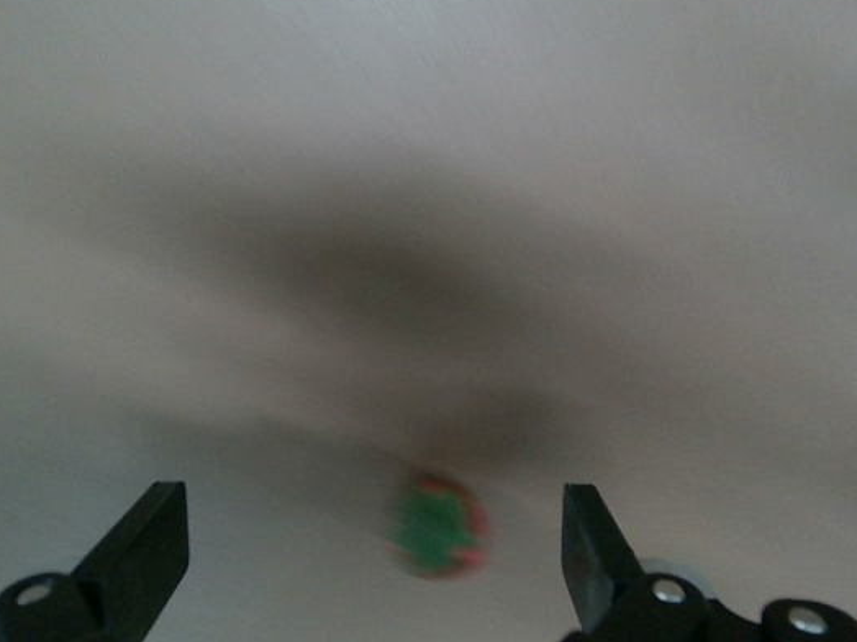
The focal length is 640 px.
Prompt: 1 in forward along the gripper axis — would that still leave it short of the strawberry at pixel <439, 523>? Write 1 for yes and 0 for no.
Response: 1

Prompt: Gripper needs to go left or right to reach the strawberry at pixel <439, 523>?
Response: Right

